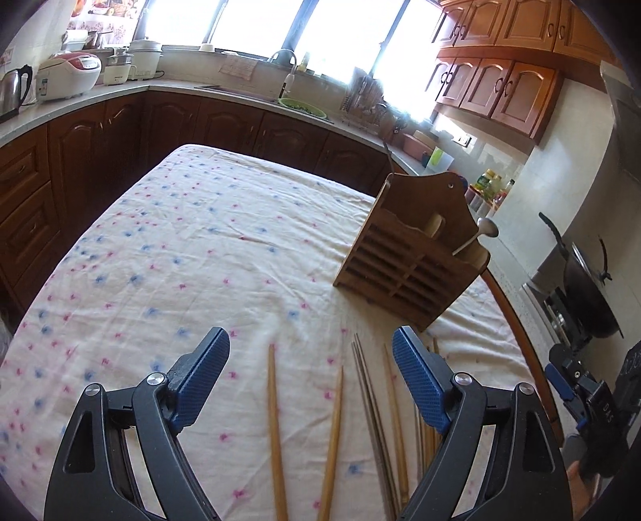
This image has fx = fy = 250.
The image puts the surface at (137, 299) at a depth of 184 millimetres.
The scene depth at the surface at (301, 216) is 394 millimetres.
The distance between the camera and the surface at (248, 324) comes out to 216 millimetres.
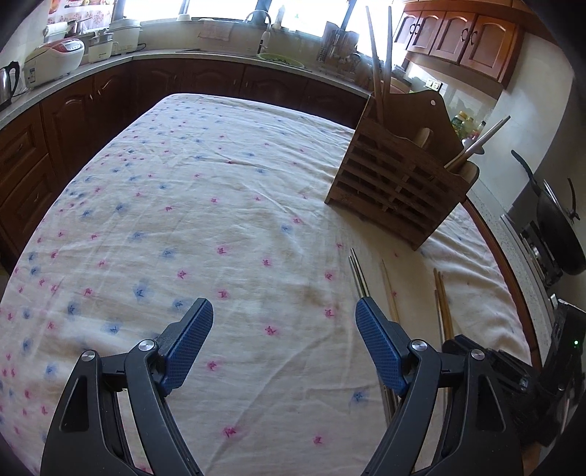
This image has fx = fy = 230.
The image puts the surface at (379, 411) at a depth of 120 millimetres.
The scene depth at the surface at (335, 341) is 153 millimetres.
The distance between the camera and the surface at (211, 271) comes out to 164 millimetres.
